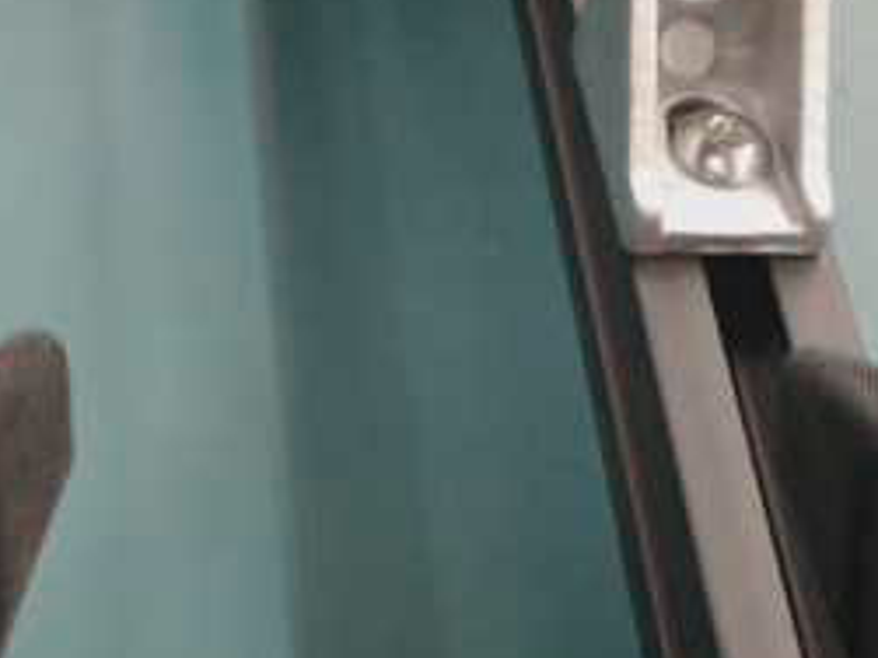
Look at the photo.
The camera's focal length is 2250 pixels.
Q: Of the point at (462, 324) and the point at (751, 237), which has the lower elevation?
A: point at (462, 324)
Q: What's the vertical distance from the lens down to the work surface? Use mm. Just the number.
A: 179
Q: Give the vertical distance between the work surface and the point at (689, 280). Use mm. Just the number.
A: 39
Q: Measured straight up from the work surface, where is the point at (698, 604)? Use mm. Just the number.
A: 35
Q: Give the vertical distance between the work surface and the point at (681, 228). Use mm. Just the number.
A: 43
